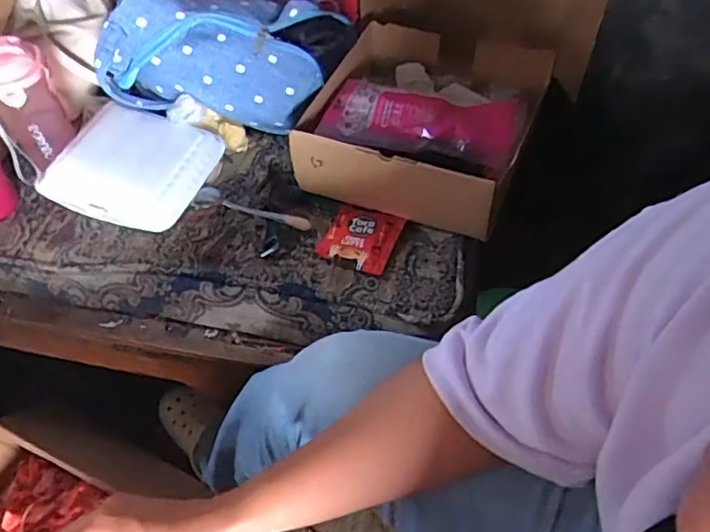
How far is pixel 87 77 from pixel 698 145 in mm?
936

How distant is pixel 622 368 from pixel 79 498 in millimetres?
764

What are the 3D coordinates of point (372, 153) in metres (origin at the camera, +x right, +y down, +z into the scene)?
(0.020, -0.129, 0.692)

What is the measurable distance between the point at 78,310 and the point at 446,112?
1.708ft

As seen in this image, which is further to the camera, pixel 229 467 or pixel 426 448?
pixel 229 467

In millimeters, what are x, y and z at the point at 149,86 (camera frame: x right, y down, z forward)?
(-272, -238, 780)

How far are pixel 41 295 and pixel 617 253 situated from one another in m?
0.689

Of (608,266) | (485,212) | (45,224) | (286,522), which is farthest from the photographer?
(45,224)

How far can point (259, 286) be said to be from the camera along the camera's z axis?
27.20 inches

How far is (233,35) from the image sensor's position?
72.2 centimetres

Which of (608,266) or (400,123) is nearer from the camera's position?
(608,266)

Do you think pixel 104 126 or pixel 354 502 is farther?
pixel 104 126

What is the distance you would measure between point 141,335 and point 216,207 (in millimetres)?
185

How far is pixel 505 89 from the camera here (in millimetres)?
868

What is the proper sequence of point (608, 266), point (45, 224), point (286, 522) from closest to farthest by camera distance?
point (608, 266) < point (286, 522) < point (45, 224)

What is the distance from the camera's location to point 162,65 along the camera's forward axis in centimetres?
74.0

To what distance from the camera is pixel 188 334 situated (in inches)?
28.32

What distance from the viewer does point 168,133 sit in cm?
76.0

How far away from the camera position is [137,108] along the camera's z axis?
0.766 metres

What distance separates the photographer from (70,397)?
3.141 ft

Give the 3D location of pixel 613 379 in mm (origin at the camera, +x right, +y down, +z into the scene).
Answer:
(125, 55, 296)

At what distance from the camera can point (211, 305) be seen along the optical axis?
70.1 cm

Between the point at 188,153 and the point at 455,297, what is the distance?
0.374 m
